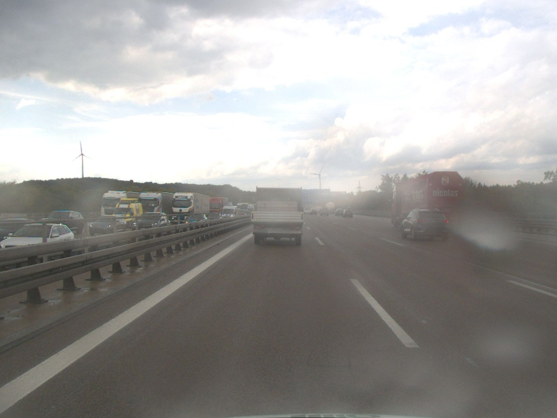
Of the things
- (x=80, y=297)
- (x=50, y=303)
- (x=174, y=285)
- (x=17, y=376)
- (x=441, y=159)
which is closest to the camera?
(x=17, y=376)

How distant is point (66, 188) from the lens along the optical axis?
78353 millimetres

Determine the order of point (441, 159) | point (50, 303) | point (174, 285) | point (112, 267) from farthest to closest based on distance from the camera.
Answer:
point (441, 159)
point (112, 267)
point (174, 285)
point (50, 303)

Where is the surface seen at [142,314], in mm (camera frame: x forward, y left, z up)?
(7925, 1881, -1399)

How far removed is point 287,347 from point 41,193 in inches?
3051

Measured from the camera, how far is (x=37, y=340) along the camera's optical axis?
20.8ft

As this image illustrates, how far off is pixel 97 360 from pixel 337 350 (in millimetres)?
2399

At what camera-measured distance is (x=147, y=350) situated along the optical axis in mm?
5920

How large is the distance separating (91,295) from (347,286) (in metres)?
4.60

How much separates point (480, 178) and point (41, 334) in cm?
3432

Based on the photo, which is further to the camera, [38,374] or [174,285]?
[174,285]

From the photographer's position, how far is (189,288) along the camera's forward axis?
10247 millimetres

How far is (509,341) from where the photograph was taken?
6308 mm

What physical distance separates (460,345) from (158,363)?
323 centimetres

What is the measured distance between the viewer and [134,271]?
476 inches

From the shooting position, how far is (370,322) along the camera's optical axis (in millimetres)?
7291

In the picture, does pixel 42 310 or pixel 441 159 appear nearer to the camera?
pixel 42 310

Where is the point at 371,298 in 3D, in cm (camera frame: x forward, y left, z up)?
(931, -155, -142)

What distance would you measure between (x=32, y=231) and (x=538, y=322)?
19482 millimetres

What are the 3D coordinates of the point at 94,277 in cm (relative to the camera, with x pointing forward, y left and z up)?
(1103, 353, -126)

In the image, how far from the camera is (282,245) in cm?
2176

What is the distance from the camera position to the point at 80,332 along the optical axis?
665 centimetres

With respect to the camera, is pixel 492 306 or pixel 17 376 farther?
pixel 492 306
